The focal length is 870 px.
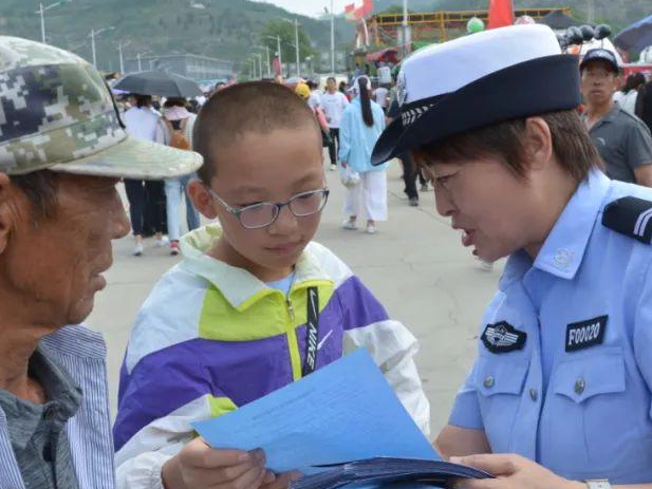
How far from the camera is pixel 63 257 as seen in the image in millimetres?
1187

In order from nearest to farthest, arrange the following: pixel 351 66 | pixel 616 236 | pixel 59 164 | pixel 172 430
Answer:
pixel 59 164, pixel 616 236, pixel 172 430, pixel 351 66

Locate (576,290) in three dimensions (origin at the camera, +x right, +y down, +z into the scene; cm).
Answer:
(40, 7, 138)

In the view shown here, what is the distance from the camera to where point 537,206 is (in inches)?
56.4

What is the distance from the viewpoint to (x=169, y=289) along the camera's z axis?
6.06 feet

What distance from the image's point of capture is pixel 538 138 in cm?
140

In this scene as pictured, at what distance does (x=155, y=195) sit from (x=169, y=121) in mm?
848

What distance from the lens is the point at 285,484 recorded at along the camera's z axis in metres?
1.45

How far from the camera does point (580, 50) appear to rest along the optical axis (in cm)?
559

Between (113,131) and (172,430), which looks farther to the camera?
(172,430)

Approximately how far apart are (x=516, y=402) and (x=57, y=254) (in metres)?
0.78

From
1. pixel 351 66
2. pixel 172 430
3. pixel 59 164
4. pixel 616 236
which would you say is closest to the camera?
pixel 59 164

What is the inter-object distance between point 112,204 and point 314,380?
0.38 m

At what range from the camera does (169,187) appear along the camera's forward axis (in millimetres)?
9173

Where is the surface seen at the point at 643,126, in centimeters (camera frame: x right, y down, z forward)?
(200, -75, 547)

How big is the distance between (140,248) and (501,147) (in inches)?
329

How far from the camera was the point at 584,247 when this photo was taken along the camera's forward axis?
54.6 inches

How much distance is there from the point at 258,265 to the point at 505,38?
0.76m

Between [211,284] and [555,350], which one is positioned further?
[211,284]

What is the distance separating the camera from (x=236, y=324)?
1786 mm

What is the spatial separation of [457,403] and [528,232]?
1.36ft

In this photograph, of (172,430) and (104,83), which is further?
(172,430)

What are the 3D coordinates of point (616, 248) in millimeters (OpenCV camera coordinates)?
(452, 7, 1348)
